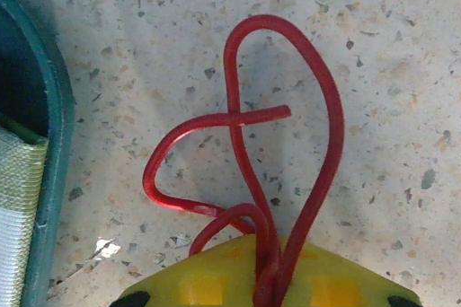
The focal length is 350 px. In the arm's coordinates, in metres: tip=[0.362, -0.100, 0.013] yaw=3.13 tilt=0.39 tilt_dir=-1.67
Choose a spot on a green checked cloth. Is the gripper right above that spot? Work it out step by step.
Green checked cloth: at (15, 152)
Where the gripper would land: (266, 252)
Offset right in the image ≈ -0.053 m
Offset up in the image ≈ 0.031 m
Image right, in the arm's axes = (cos(yaw), sin(yaw)) = (cos(3.13), sin(3.13)) = (-1.000, 0.012)
Image up, in the arm's axes = (-sin(yaw), cos(yaw)) = (-0.012, -1.000)
Move = offset right * image right + offset up * image up = -0.053 * (-1.000, 0.012) + 0.031 * (-0.012, -1.000) = (0.053, -0.032) m
New position = tip + move = (0.362, -0.100) + (0.053, -0.032) = (0.415, -0.132) m
Length of the move = sqrt(0.053^2 + (-0.032)^2) = 0.062 m
Lined up (within 0.02 m)? 0.062 >= 0.02, so no
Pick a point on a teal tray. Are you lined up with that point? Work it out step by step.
Teal tray: at (27, 80)
Where the gripper would land: (266, 252)
Offset right in the image ≈ -0.060 m
Offset up in the image ≈ 0.047 m
Image right, in the arm's axes = (cos(yaw), sin(yaw)) = (cos(3.13), sin(3.13)) = (-1.000, 0.012)
Image up, in the arm's axes = (-sin(yaw), cos(yaw)) = (-0.012, -1.000)
Move = offset right * image right + offset up * image up = -0.060 * (-1.000, 0.012) + 0.047 * (-0.012, -1.000) = (0.059, -0.048) m
New position = tip + move = (0.362, -0.100) + (0.059, -0.048) = (0.421, -0.148) m
Length of the move = sqrt(0.059^2 + (-0.048)^2) = 0.076 m
Lined up (within 0.02 m)? 0.076 >= 0.02, so no
